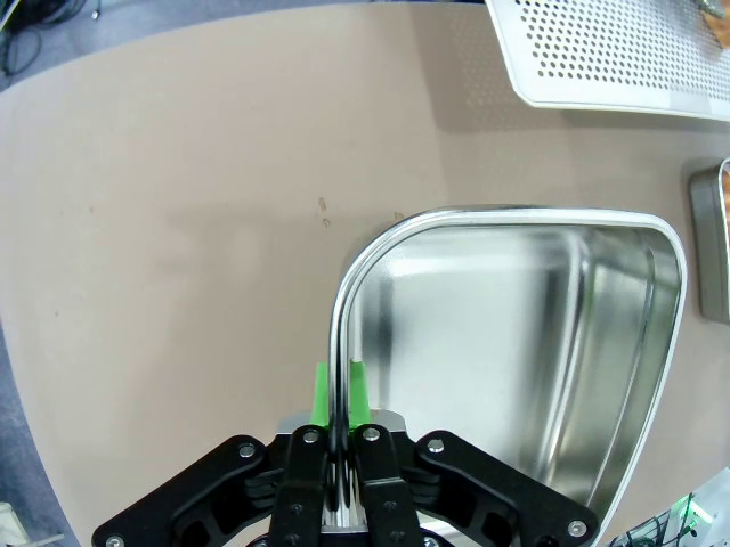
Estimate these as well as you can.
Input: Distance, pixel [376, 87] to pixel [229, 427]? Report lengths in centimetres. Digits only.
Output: 29.6
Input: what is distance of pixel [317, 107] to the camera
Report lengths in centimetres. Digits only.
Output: 29.7
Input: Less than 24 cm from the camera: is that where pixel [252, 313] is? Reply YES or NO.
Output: NO
